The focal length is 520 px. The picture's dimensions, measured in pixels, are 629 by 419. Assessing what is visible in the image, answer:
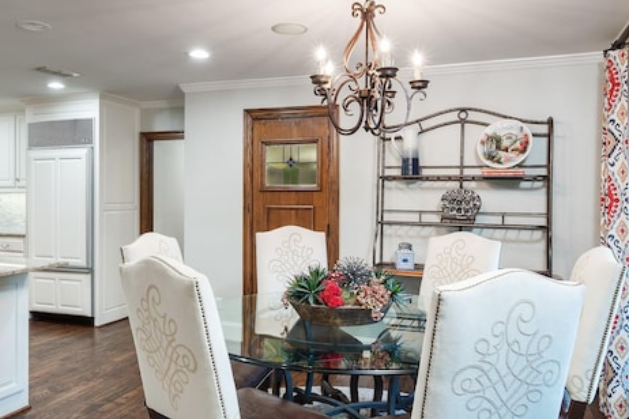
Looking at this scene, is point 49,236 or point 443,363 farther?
point 49,236

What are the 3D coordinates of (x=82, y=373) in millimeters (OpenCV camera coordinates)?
(-1741, 1231, 3933)

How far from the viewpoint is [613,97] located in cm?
319

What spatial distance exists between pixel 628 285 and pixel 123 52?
12.3 feet

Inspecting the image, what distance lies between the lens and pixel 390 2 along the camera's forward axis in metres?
2.78

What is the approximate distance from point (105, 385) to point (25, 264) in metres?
1.05

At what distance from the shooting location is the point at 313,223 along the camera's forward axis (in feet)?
14.9

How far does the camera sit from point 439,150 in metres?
4.13

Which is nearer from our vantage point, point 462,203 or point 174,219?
point 462,203

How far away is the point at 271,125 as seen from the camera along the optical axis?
4.72 meters

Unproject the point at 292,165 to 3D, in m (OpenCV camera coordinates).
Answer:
(-0.20, -0.40, 4.66)

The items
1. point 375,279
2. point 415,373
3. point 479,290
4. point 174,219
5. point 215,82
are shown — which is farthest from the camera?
point 174,219

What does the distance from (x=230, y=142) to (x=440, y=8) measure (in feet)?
8.17

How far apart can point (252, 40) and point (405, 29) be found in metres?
1.01

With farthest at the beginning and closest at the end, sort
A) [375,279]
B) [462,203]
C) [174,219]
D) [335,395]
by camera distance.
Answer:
[174,219]
[462,203]
[335,395]
[375,279]

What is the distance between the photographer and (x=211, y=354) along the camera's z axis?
62.8 inches

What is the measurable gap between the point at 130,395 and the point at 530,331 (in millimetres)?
2884

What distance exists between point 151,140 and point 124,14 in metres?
2.97

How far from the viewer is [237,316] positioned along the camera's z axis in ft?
9.00

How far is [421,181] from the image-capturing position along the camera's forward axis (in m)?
4.19

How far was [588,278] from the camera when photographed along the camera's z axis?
6.78 feet

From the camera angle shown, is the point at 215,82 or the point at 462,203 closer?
the point at 462,203

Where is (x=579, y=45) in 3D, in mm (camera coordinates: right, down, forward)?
(1816, -1125, 3526)
